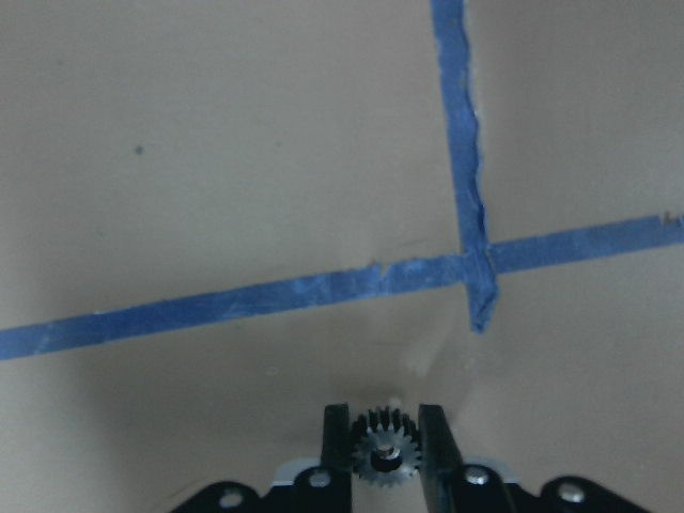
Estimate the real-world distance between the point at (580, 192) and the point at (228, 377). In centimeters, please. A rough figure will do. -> 12 cm
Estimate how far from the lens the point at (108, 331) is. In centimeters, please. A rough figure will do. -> 16 cm
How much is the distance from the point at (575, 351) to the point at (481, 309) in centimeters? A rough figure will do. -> 3 cm
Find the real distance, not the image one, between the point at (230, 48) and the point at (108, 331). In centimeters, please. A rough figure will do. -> 10 cm
